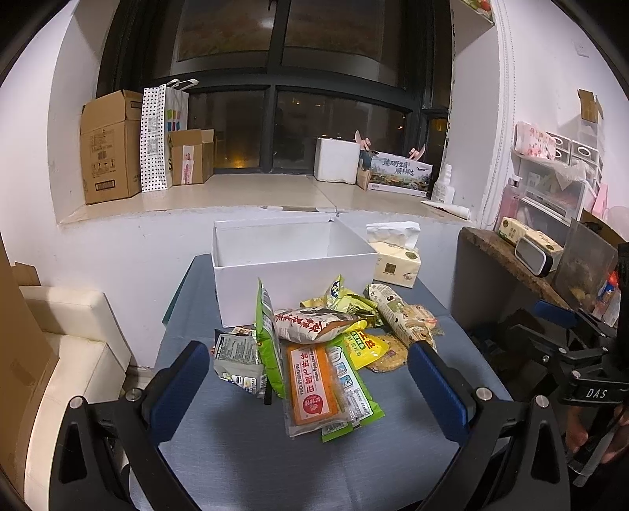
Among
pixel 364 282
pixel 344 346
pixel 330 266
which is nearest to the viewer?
pixel 344 346

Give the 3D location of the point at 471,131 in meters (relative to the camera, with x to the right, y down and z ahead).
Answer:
(0.618, -0.538, 0.650)

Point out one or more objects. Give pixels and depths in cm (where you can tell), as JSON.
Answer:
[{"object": "yellow packet", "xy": [363, 346], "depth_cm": 35.1}, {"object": "white-and-red bag", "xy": [310, 324], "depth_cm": 28.3}, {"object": "orange packet", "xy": [310, 389], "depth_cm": 27.9}, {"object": "cream sofa", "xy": [67, 353]}, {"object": "long cracker pack", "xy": [397, 314], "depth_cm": 37.7}, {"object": "blue-grey table", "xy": [275, 452], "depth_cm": 22.4}]

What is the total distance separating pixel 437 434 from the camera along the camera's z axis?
0.24 metres

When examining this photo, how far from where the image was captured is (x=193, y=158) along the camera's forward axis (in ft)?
2.41

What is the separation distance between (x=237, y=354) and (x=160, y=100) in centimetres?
83.2

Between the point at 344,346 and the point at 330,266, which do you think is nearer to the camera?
the point at 344,346

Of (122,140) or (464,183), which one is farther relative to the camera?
(464,183)

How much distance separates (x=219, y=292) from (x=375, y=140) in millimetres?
1071

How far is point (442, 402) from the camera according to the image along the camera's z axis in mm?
73

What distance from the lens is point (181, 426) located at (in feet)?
0.74

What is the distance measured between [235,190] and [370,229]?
0.44m

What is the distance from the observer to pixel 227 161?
0.98 m

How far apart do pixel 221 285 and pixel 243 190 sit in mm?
463

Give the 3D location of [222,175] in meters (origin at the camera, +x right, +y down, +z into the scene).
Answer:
(-0.374, -0.412, 0.932)

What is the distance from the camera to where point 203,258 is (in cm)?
58.4

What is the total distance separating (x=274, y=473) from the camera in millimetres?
200

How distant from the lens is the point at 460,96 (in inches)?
25.42
